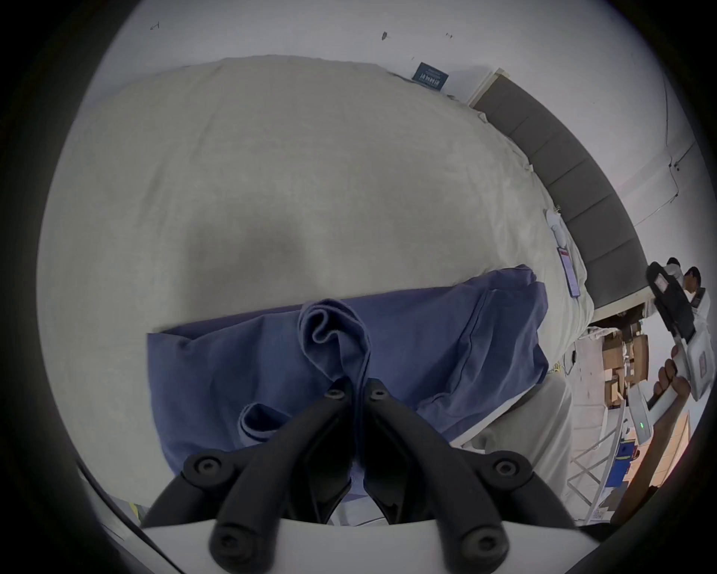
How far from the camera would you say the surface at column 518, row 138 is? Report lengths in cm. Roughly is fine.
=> 59 centimetres.
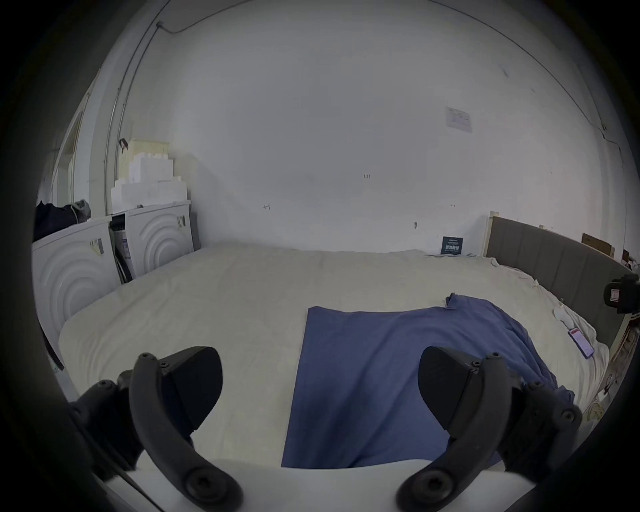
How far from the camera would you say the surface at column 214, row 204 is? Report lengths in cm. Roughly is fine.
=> 125 centimetres.
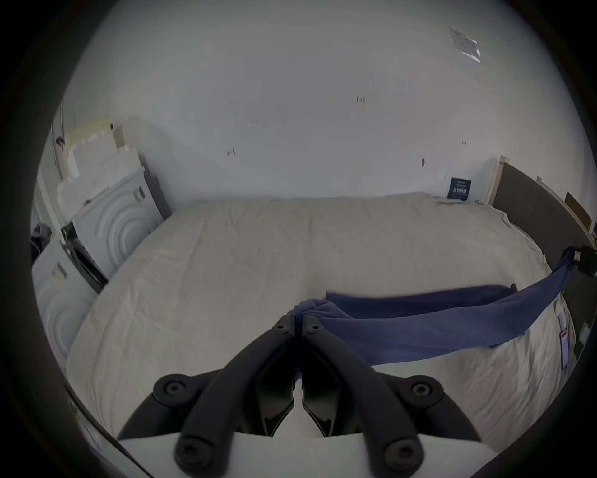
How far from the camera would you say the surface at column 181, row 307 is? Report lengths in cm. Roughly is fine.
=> 39 centimetres.
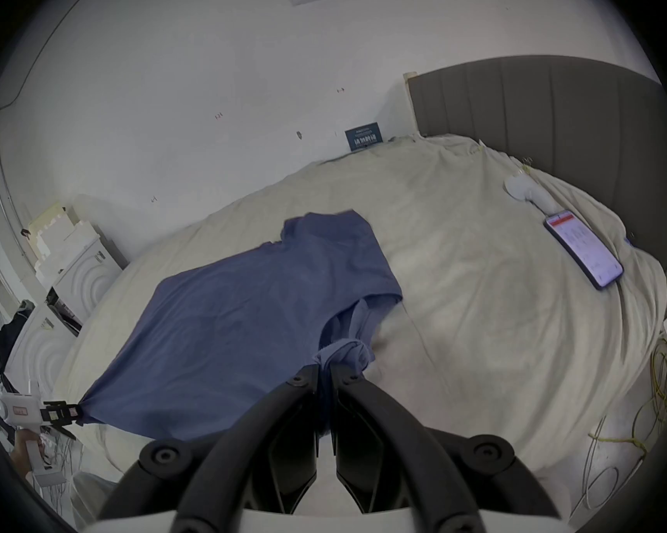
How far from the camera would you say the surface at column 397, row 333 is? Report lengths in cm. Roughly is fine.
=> 24 centimetres.
